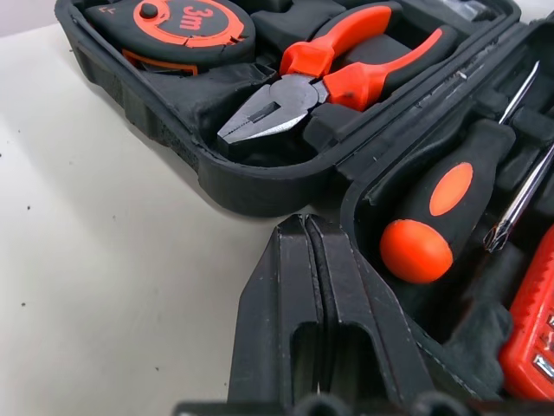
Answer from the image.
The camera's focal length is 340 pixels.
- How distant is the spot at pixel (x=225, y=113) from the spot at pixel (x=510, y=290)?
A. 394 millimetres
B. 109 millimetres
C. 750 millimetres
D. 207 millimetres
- B
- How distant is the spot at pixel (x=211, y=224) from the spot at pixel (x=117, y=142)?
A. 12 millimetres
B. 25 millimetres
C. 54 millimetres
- C
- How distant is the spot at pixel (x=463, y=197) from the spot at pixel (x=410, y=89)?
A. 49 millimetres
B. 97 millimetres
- A
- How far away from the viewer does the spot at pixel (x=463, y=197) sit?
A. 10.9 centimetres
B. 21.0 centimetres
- A
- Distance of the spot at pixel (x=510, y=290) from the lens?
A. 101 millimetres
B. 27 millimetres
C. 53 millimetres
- A
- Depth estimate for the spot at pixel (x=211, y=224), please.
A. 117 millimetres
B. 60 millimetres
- A
